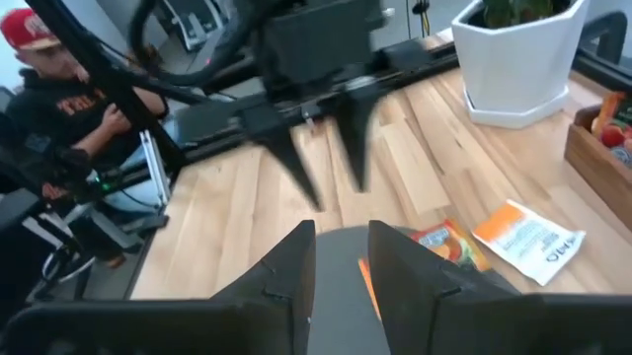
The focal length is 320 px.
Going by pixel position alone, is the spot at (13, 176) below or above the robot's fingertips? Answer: above
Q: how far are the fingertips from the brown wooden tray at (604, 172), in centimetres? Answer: 33.6
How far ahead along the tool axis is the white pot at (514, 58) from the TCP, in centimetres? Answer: 30.2
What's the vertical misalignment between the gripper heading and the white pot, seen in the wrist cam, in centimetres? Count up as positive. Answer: 5.8
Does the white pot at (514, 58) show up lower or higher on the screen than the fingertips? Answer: higher
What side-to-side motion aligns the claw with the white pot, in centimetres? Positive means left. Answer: -22.5
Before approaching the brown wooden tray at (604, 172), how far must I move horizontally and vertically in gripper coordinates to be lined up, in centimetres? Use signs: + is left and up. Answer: [-27.0, -4.5]
